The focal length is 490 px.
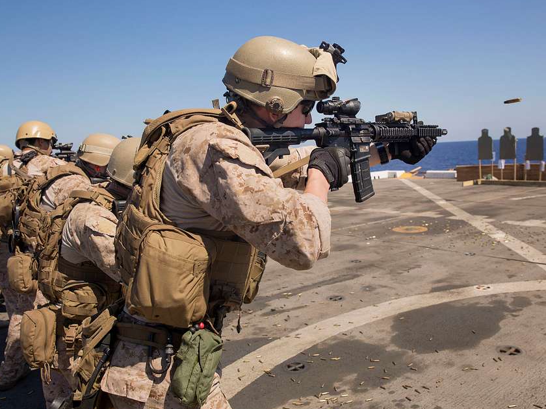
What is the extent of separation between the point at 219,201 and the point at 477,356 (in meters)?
3.50

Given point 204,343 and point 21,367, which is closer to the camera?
point 204,343

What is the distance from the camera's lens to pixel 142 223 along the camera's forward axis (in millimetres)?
1983

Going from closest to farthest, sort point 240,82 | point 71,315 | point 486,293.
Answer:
point 240,82 → point 71,315 → point 486,293

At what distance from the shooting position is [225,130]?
192cm

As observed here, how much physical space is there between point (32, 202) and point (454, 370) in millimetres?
4093

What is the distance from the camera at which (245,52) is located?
262cm

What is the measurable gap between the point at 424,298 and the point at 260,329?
207cm

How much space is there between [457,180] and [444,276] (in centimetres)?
1572

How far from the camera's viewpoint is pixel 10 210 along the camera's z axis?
5.46 metres

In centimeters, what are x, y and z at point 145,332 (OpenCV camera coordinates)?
(-55, 55, 214)

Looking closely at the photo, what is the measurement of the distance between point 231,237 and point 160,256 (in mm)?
378

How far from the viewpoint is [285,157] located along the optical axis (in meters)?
3.23

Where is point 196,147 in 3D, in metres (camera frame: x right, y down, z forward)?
(-0.29, -0.22, 1.88)

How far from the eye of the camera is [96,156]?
203 inches

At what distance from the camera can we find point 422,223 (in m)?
11.2

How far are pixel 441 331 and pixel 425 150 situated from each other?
6.90 ft

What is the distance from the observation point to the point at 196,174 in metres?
1.87

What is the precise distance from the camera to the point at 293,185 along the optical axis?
319 cm

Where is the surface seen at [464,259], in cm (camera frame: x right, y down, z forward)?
(302, 87, 775)

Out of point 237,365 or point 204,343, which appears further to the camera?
point 237,365

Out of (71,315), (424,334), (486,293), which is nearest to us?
(71,315)

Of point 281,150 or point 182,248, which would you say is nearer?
point 182,248
